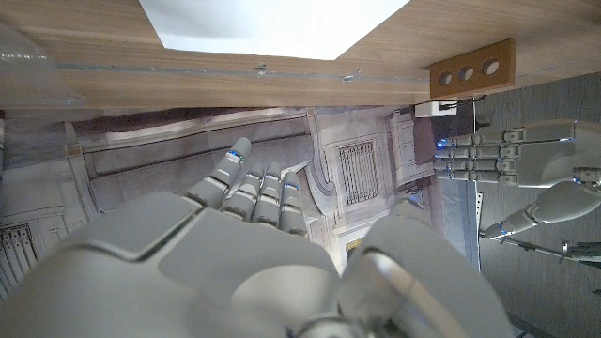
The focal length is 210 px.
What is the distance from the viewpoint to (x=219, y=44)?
9.05 inches

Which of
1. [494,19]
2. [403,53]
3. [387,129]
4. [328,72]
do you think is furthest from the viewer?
[387,129]

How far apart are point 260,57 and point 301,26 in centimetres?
8.2

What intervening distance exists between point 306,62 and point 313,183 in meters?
0.41

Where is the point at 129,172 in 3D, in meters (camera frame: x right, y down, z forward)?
(-0.406, -0.004, 0.505)

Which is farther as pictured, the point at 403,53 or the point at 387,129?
the point at 387,129

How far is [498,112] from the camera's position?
5.002ft

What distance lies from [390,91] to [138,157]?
2.133 feet

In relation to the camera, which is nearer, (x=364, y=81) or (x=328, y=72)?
(x=328, y=72)

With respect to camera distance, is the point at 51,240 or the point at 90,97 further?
the point at 51,240

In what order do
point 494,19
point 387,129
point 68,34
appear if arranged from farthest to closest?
1. point 387,129
2. point 494,19
3. point 68,34

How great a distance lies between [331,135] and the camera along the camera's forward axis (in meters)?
0.69

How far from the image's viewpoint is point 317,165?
678 mm

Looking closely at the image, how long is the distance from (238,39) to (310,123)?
1.470 ft

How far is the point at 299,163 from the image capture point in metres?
0.65

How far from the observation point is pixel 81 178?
456mm

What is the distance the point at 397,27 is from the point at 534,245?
2.04m

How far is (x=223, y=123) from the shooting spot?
1.819 feet

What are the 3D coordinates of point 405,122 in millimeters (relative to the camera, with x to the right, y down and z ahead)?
(420, -184, 804)

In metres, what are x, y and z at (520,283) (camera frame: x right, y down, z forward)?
(1.674, 0.752, 1.554)

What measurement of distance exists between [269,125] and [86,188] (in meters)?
0.44

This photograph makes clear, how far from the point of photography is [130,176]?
1.661ft

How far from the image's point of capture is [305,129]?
0.65 m
